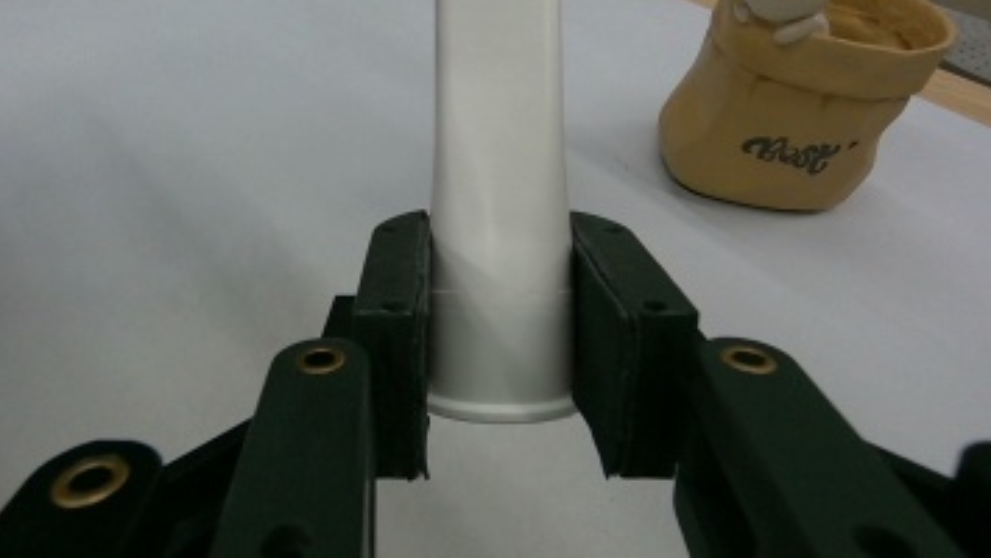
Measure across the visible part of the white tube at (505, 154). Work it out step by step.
True size ≈ 1.7 cm
Edge pixels: (436, 154), (562, 154)
Size in pixels = 562 − 436 = 126 px
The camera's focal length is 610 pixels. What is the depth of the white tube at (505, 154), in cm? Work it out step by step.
Depth = focal length × true size ÷ size in pixels = 610 × 1.7 ÷ 126 = 8.2 cm
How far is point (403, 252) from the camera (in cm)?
7.9
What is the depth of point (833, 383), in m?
0.192
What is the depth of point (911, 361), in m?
0.200
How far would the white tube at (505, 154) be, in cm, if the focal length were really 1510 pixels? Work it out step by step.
Depth = focal length × true size ÷ size in pixels = 1510 × 1.7 ÷ 126 = 20.4 cm
